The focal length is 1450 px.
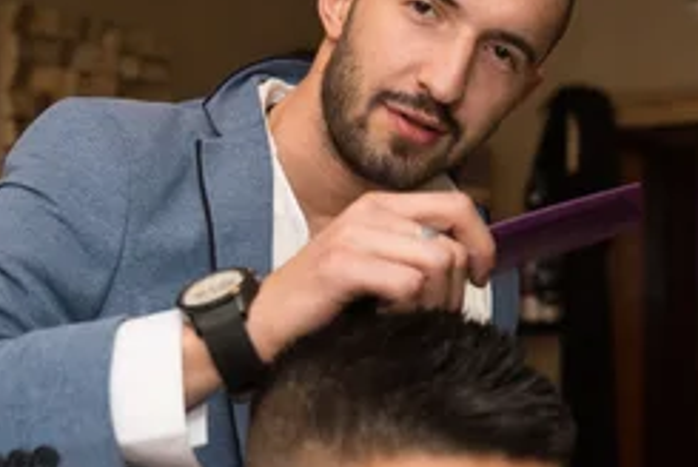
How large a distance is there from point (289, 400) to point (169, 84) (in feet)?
12.1

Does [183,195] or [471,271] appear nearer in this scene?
[471,271]

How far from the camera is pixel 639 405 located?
17.4 ft

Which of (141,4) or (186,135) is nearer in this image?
(186,135)

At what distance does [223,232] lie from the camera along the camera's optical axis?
3.80ft

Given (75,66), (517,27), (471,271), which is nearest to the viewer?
(471,271)

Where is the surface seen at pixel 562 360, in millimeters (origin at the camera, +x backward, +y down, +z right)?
(-4686, 411, 693)

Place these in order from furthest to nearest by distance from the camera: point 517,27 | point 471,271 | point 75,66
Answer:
point 75,66, point 517,27, point 471,271

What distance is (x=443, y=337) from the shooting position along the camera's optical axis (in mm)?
1010

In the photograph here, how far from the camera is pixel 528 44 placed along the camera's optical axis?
3.85 ft

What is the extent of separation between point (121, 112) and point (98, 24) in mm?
3234

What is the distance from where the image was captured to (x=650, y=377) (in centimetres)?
542

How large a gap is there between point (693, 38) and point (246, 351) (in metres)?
4.09

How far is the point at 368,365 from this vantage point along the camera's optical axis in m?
1.00

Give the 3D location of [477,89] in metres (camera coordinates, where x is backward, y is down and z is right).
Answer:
(-1.17, -0.11, 0.10)

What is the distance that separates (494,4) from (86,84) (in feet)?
10.6

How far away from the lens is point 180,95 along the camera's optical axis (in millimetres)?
4725

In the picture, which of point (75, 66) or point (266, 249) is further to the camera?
point (75, 66)

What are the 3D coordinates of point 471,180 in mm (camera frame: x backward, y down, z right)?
(-4974, -178, 418)

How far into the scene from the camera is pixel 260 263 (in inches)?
46.0

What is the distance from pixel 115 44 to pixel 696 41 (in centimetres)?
185

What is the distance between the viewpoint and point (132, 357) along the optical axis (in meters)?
0.87

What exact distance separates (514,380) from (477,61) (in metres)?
0.28
